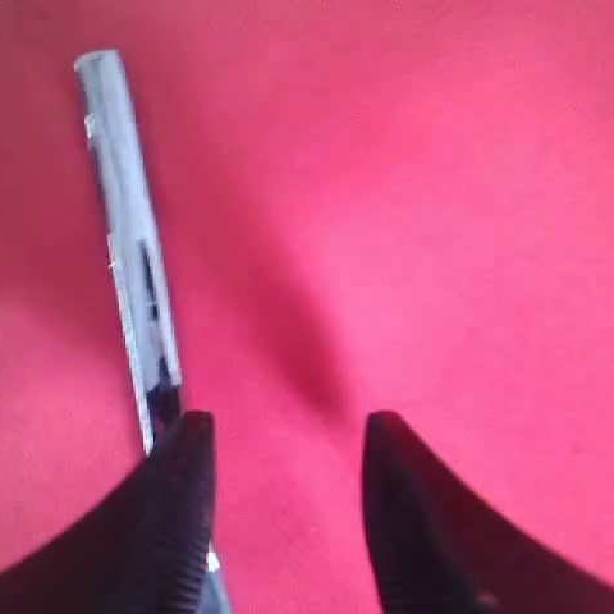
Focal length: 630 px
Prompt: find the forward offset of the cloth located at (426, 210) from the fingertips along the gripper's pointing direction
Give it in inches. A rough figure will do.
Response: 1 in

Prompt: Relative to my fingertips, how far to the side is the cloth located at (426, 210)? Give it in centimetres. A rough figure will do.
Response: right by 3 cm

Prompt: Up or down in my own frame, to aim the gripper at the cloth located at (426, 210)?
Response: up

